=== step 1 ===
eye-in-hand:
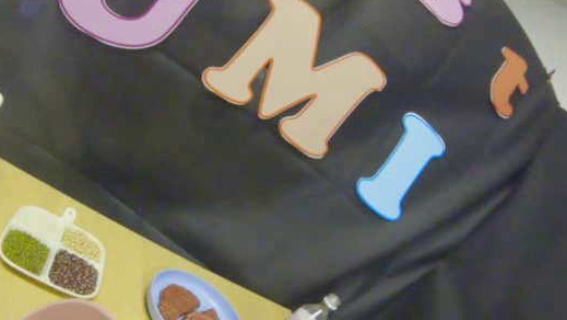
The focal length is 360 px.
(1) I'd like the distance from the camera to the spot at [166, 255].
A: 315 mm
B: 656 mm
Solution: B
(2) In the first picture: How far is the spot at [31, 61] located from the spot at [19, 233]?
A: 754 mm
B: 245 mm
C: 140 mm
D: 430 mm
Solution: D
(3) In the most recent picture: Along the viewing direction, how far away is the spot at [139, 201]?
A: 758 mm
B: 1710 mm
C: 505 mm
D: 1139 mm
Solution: A
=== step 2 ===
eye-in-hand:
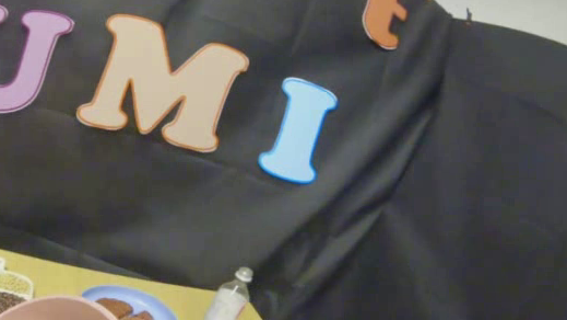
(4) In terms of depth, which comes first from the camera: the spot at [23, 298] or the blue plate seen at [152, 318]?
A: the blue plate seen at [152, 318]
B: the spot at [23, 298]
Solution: B
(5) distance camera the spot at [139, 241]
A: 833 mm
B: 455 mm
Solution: A
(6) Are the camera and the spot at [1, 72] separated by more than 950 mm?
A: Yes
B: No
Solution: B
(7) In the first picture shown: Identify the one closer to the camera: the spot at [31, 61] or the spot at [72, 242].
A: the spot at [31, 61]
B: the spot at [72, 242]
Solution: B
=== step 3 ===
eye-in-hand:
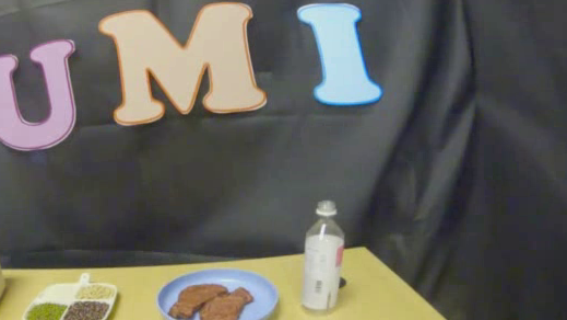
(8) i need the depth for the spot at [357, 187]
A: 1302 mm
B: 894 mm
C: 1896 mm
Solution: B
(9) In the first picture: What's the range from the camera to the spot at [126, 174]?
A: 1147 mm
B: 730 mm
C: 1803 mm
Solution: B
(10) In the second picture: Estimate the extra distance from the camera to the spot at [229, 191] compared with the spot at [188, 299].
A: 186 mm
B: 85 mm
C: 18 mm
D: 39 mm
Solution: A
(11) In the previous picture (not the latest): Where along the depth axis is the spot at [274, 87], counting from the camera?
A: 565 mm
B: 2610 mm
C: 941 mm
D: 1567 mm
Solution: C
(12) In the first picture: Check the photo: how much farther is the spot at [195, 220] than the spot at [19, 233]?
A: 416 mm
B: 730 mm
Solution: A
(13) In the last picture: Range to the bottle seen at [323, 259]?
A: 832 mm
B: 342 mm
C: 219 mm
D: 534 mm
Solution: D
